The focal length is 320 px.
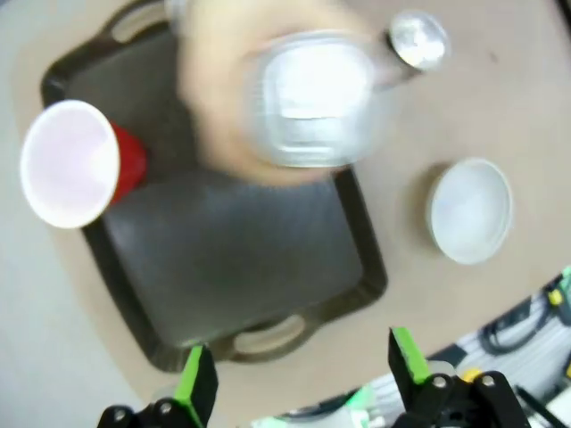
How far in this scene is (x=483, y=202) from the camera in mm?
339

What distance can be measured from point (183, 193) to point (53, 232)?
176 mm

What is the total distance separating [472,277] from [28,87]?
615mm

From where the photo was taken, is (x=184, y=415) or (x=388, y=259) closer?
(x=184, y=415)

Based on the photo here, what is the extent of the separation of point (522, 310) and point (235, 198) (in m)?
0.64

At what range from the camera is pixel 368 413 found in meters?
0.54

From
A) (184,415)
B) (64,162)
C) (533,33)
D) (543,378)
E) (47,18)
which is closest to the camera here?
(184,415)

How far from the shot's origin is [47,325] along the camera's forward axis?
33.4 cm

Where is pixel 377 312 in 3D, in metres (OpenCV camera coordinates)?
(0.111, 0.112, 0.366)

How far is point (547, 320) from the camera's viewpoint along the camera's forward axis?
1.862ft

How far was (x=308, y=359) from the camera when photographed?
1.209 ft

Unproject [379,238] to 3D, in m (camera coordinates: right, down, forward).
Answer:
(0.105, 0.022, 0.350)

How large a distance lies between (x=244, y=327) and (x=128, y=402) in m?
0.22

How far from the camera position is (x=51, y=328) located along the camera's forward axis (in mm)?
335

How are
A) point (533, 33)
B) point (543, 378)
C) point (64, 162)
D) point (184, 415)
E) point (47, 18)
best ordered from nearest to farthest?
point (184, 415) → point (64, 162) → point (47, 18) → point (533, 33) → point (543, 378)

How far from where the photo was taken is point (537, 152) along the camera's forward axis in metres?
0.35

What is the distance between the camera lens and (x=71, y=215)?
0.701 feet

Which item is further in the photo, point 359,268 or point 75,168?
point 359,268

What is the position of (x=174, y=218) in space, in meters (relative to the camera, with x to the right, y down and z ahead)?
(-0.115, 0.000, 0.324)

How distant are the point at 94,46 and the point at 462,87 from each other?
0.42 metres

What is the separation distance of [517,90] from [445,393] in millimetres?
433

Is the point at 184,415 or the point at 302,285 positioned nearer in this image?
the point at 184,415

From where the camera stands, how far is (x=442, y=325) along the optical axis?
1.241ft
